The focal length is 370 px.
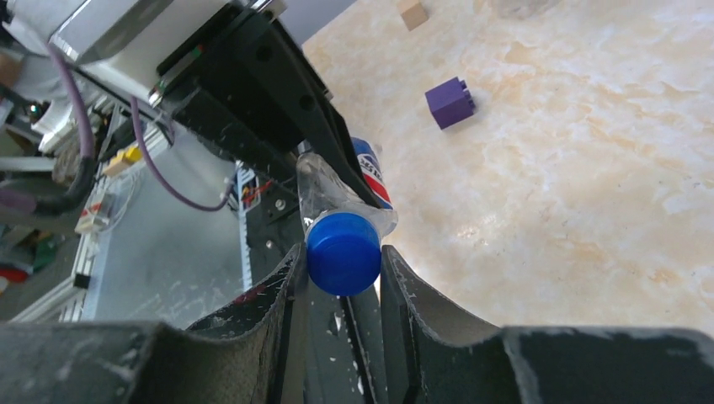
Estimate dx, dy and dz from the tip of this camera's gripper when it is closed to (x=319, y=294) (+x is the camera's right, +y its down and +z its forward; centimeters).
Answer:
(-3.7, 7.6, 24.3)

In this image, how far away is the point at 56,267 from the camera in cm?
282.9

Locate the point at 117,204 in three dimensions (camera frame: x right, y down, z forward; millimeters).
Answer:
(-503, -1, 757)

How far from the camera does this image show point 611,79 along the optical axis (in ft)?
1.070

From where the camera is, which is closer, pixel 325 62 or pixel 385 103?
pixel 385 103

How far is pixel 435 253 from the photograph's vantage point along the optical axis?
13.56 inches

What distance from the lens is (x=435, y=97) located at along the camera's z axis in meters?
0.385

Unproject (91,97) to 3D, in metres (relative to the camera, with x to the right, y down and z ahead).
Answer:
(-0.823, -0.332, 1.113)

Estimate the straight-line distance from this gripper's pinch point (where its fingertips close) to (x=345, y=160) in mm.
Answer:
74

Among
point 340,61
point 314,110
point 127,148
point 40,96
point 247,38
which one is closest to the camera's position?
point 247,38

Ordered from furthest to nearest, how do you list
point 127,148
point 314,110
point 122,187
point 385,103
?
point 127,148
point 122,187
point 385,103
point 314,110

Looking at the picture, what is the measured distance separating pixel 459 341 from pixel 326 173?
0.478ft

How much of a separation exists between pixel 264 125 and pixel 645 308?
10.87 inches

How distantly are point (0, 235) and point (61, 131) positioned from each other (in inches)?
104.71

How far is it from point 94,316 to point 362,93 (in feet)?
1.913

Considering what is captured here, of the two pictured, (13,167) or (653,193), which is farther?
(13,167)

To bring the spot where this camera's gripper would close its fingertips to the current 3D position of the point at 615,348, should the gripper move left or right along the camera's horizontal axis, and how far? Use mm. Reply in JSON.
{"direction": "right", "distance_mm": 28}

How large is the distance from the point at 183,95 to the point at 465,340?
0.154 m

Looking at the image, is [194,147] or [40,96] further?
[40,96]

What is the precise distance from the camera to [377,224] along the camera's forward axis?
0.213 metres

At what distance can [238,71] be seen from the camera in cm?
17.3

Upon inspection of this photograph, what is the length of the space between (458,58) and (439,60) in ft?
0.086

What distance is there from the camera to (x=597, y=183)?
295 millimetres

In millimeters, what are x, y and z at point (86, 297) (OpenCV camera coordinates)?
(-496, 170, 658)

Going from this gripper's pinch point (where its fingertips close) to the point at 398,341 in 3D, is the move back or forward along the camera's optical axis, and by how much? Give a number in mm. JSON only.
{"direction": "back", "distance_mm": 72}

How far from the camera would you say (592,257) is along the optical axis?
0.275 metres

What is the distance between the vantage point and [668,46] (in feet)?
1.024
